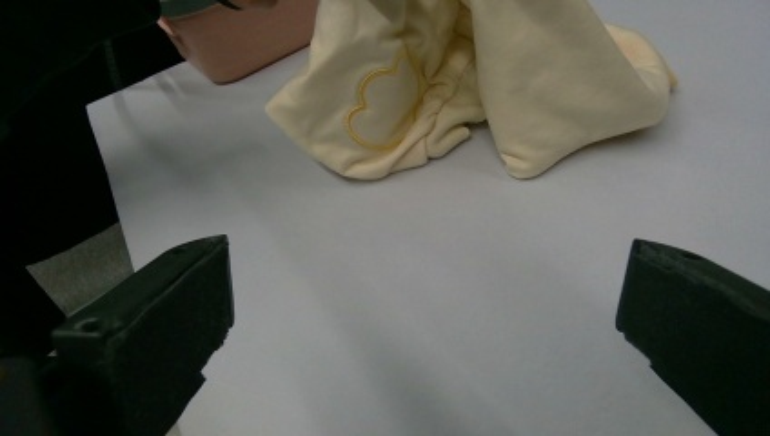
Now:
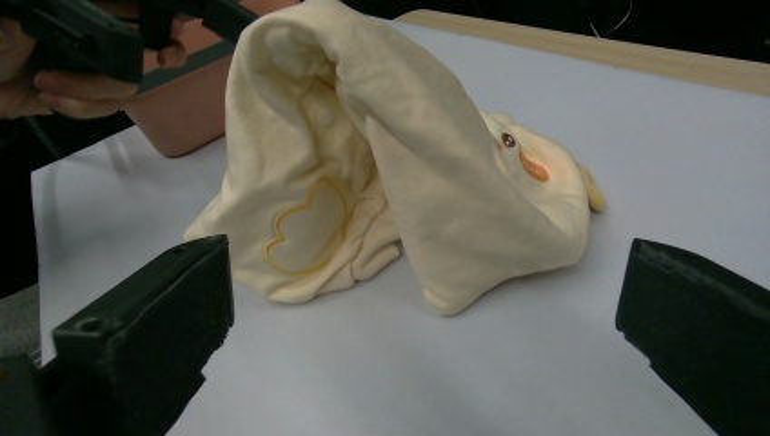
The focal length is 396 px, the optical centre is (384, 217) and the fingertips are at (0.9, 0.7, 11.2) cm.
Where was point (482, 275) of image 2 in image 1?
[564, 135]
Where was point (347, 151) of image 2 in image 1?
[430, 23]
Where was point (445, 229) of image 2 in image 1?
[534, 81]
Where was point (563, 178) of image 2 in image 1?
[639, 54]
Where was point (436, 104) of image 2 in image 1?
out of view
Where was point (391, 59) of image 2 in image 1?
out of view
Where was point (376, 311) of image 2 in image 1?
[452, 181]
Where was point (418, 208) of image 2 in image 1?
[510, 56]
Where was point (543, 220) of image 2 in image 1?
[632, 71]
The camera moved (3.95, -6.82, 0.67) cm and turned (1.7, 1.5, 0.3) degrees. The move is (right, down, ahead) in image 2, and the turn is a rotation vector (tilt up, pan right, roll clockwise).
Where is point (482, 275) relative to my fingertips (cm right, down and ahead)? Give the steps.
Same point in image 1: (564, 135)
Lens distortion: small
With the camera's turn undone = (564, 135) rotated by (-1.7, -1.5, -0.3) degrees = (550, 147)
Disparity in y = 147 - 275 = -128 px
Pixels from centre = 147 - 217 = -70 px
Depth = (focal length · move down - pixels from centre · move ahead) / disparity = (396 · (-6.82) - (-70) · 0.67) / (-128) = (-2700.72 - (-46.9)) / (-128) = -2653.82 / (-128) = 20.7 cm
Right of the camera = (x - centre x) · depth / focal length = (482 - 384) · 20.7 / 396 = 5.1 cm
Down from the camera = (y - centre y) · depth / focal length = (275 - 217) · 20.7 / 396 = 3.0 cm
Offset = (right, down, depth) - fingertips = (5.1, 3.0, 20.7) - (0.9, 0.7, 11.2) = (4.2, 2.3, 9.5) cm
Is that point where the fingertips would close? no
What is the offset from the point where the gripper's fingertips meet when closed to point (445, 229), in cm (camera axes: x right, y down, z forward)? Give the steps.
Same point in image 1: (534, 81)
Lens distortion: small
With the camera's turn undone = (534, 81) rotated by (-1.7, -1.5, -0.3) degrees = (520, 94)
Disparity in y = 94 - 229 = -135 px
Pixels from centre = 94 - 217 = -123 px
Depth = (focal length · move down - pixels from centre · move ahead) / disparity = (396 · (-6.82) - (-123) · 0.67) / (-135) = (-2700.72 - (-82.41)) / (-135) = -2618.31 / (-135) = 19.4 cm
Right of the camera = (x - centre x) · depth / focal length = (445 - 384) · 19.4 / 396 = 3.0 cm
Down from the camera = (y - centre y) · depth / focal length = (229 - 217) · 19.4 / 396 = 0.6 cm
Offset = (right, down, depth) - fingertips = (3.0, 0.6, 19.4) - (0.9, 0.7, 11.2) = (2.1, -0.1, 8.2) cm
Is that point where the fingertips would close? no
